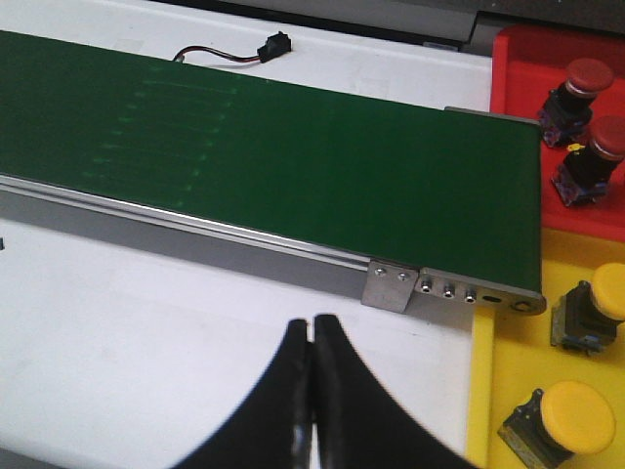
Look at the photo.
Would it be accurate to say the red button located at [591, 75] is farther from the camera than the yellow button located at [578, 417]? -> yes
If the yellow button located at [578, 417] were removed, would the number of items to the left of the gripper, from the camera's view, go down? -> no
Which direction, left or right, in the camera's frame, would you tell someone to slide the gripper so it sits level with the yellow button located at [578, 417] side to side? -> right
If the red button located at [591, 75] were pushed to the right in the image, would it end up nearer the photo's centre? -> no
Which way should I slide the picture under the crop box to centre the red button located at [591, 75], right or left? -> left
